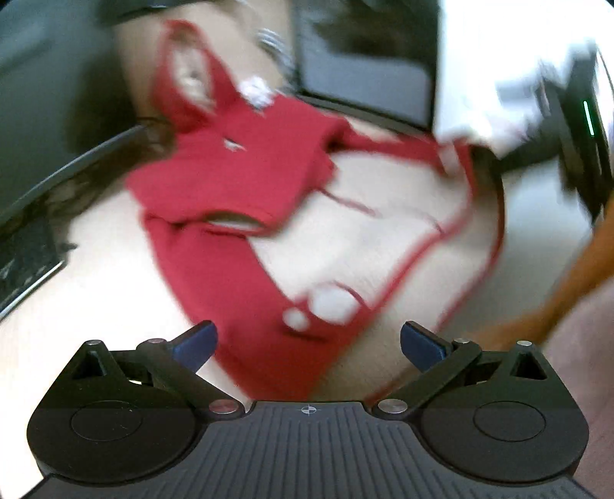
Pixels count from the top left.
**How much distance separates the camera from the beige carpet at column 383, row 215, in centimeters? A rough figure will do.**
30 centimeters

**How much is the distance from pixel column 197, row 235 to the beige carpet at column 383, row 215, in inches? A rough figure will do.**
8 inches

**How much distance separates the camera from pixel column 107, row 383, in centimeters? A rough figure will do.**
6 centimeters

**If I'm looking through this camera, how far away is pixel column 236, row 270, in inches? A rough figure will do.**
10 inches

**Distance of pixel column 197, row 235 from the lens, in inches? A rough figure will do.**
11 inches

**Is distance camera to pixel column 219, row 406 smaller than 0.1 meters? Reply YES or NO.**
YES

